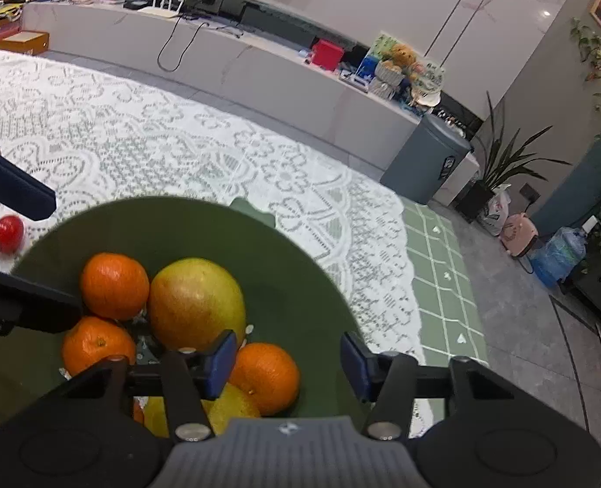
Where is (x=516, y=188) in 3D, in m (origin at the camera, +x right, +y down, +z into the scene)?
(1.400, -0.377, 1.759)

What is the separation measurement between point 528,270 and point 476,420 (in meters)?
2.181

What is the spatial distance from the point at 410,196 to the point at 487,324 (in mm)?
643

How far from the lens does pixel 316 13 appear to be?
1309 millimetres

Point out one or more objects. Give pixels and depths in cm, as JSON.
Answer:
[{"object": "yellow fruit", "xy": [234, 409], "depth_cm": 14.0}]

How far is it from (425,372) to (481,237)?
1.832 m

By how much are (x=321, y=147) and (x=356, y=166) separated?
0.602 ft

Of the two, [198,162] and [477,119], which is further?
[477,119]

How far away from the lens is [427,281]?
38.6 cm

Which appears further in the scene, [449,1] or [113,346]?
[449,1]

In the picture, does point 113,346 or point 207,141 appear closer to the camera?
point 113,346

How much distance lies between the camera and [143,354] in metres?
0.193

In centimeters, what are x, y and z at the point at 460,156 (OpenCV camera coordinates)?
(66.5, -36.8, 121.4)

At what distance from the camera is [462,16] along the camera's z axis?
3.872 ft

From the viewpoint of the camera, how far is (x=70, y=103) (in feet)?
1.109

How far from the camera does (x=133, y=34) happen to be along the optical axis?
1.195 m

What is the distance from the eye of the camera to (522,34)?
1143 mm

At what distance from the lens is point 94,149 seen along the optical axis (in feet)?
0.983
